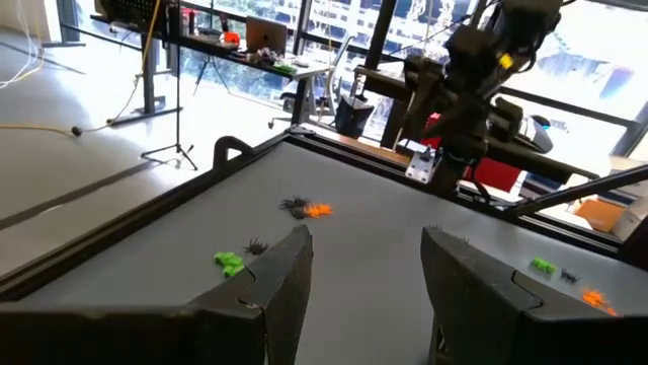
> what depth is the spot at pixel <596, 30> at
(A) 17667 mm (B) 2672 mm (C) 9413 mm (D) 5015 mm
B
> the spot at pixel <594, 33> vs the spot at pixel <305, 153>, which is further away
(A) the spot at pixel <594, 33> (B) the spot at pixel <305, 153>
A
> How far away from the viewer does the spot at pixel <508, 129> sit?
(A) 405 mm (B) 137 mm (C) 695 mm (D) 236 mm
A
> Tell me the distance between the camera and the spot at pixel <395, 229>.
(A) 372 mm (B) 541 mm
B
> How far is the spot at pixel <316, 70> to the spot at pixel <305, 153>?
(A) 1738 mm (B) 820 mm
A
> Estimate the camera's range to the spot at pixel <382, 78>.
(A) 1090 mm (B) 1874 mm
A
> Is the spot at pixel <316, 70> at less than 5000 mm from the camera?
(A) No (B) Yes
B
> In three-dimensional space, how far apart are the spot at pixel <382, 78> and the spot at pixel <596, 30>?
(A) 5332 mm (B) 20233 mm (C) 2737 mm (D) 10386 mm
C
